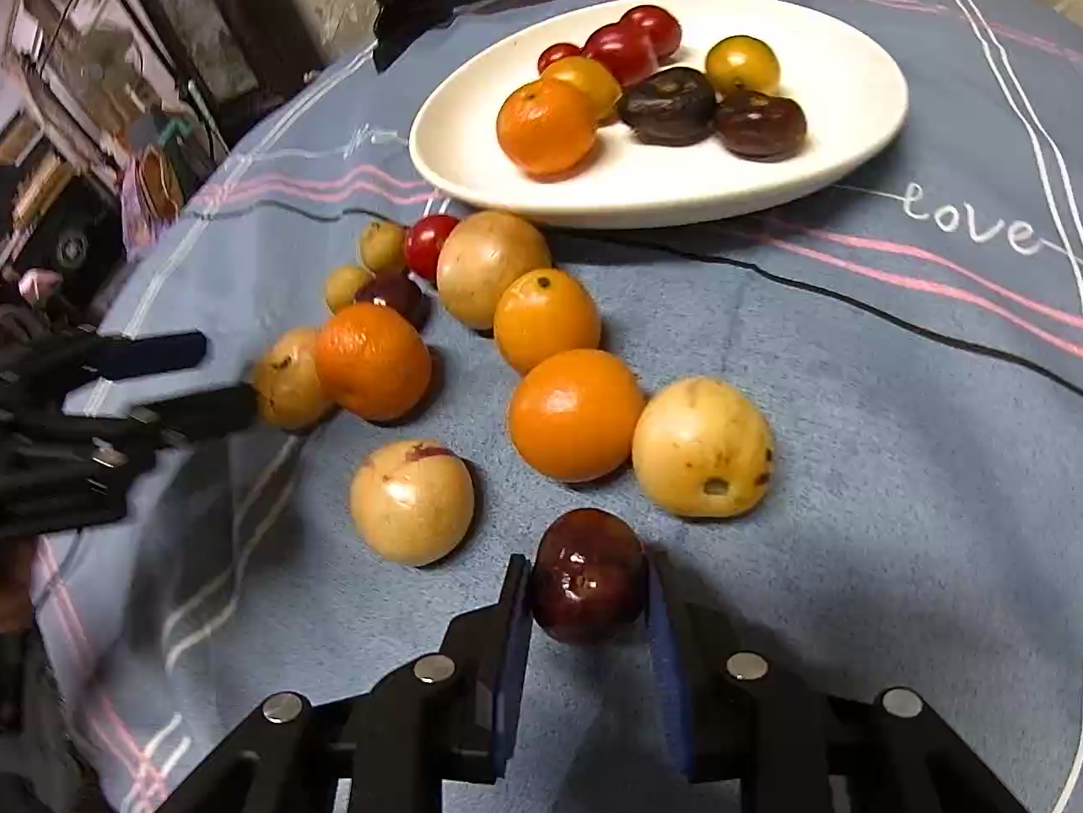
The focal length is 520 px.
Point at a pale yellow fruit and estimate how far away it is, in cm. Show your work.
Pixel: (699, 441)
Opposite edges: (702, 376), (702, 517)
Span in the image = 517 − 376 = 141 px
Physical span ≈ 3.6 cm
Distance from the camera = focal length × physical span / span in the image = 520 × 3.6 / 141 = 13.3 cm
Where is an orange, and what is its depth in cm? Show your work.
Pixel: (578, 407)
Opposite edges: (555, 478), (592, 349)
Span in the image = √((592 − 555)² + (478 − 349)²) = 134 px
Physical span ≈ 3.7 cm
Distance from the camera = focal length × physical span / span in the image = 520 × 3.7 / 134 = 14.4 cm
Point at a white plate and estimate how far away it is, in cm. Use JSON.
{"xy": [844, 78], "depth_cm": 19.9}
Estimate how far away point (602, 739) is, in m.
0.123
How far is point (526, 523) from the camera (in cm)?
15.8
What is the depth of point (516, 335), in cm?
15.6
